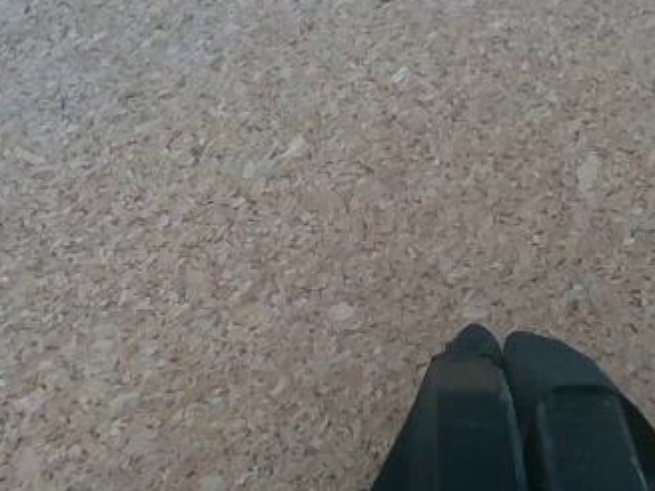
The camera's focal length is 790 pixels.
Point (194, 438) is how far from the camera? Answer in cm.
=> 10.4 cm or so.
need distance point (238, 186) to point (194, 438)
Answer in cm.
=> About 4.5 cm apart.
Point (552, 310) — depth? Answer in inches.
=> Estimated at 4.3 in.
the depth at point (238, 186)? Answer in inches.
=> Depth: 5.2 in.
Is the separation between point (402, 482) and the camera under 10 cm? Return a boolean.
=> true
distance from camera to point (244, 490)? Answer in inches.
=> It's about 3.9 in away.
